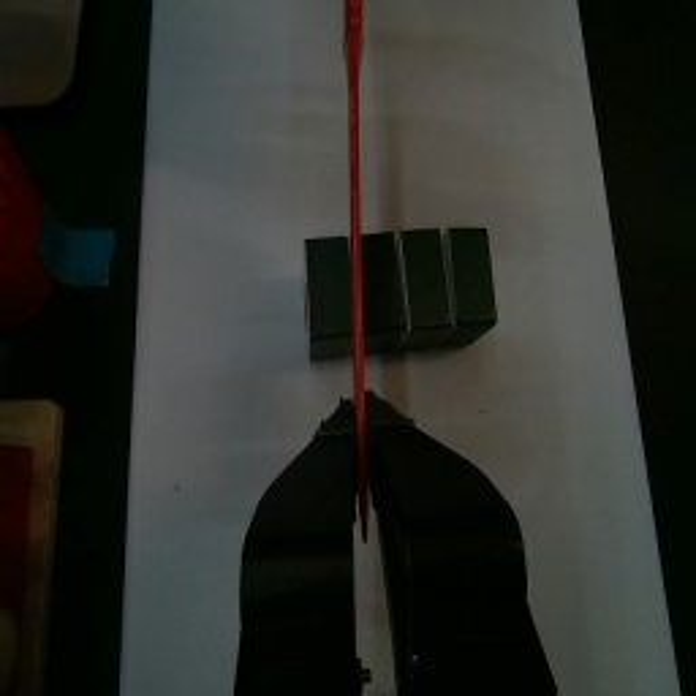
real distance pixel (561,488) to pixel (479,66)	0.186 meters
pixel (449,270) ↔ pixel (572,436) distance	0.091 meters
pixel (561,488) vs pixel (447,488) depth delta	0.116 meters
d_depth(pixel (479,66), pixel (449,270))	0.068 meters
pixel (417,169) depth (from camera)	0.232 meters
